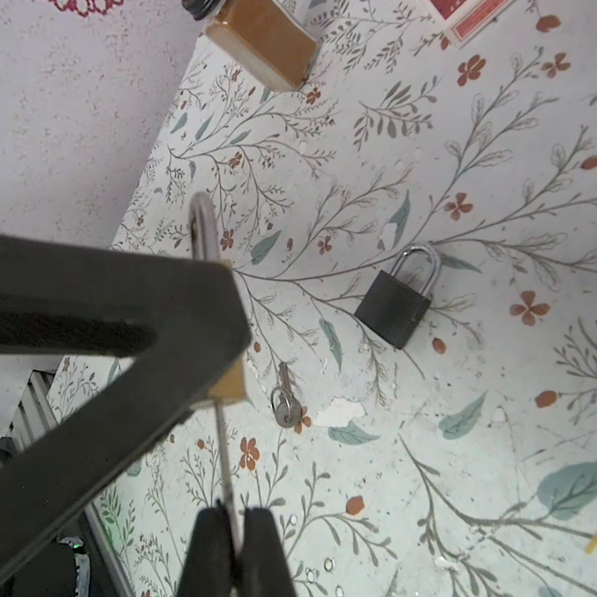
To spot the black padlock near the beginning of an edge-to-edge sweep of the photo, should the sweep begin at the right or left edge?
(A) right
(B) left
A
Does the black padlock appear somewhere other than right of the photo's centre?
(A) no
(B) yes
A
